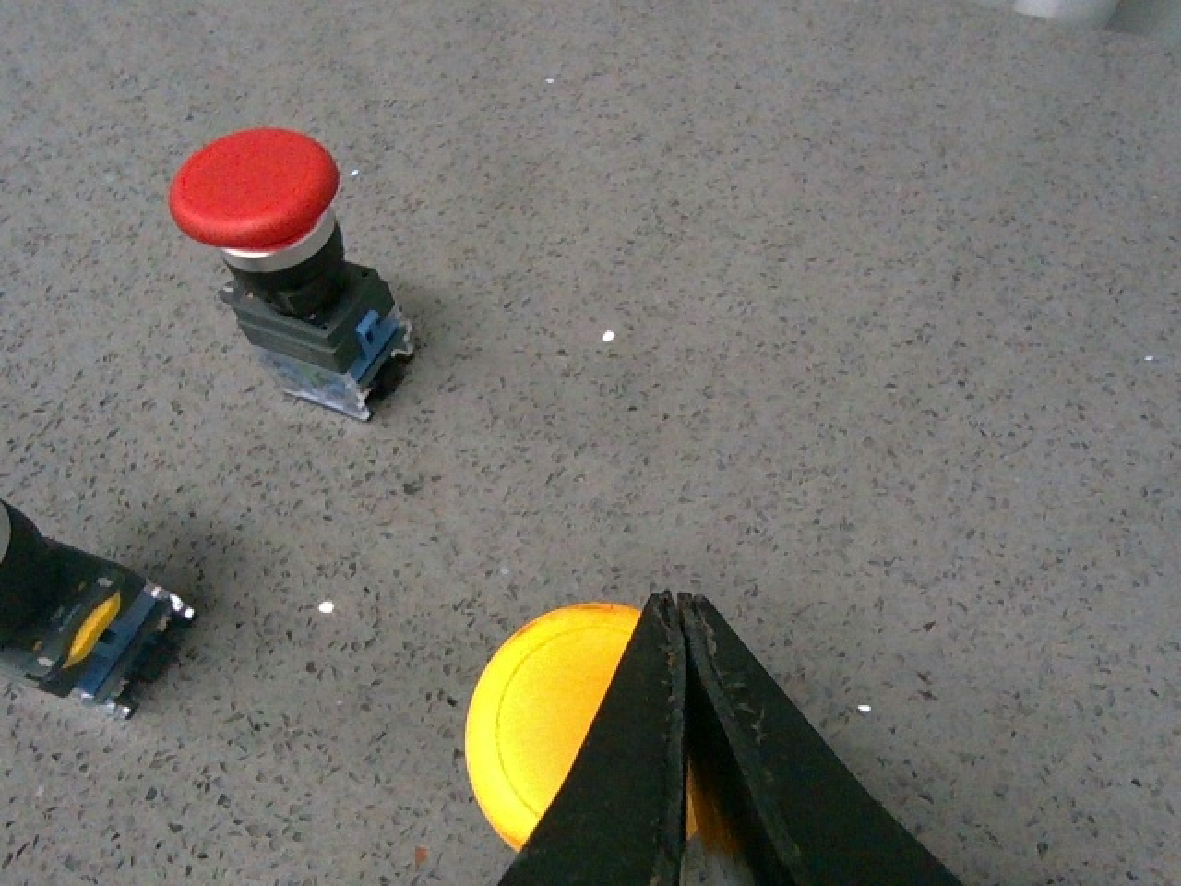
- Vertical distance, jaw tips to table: 90 mm
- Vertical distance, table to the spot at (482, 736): 76 mm
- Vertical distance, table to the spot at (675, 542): 0 mm
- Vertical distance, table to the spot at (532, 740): 77 mm
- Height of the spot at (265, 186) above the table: 76 mm
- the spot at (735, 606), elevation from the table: 0 mm
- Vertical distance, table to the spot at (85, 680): 24 mm
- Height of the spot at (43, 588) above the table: 46 mm
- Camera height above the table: 187 mm
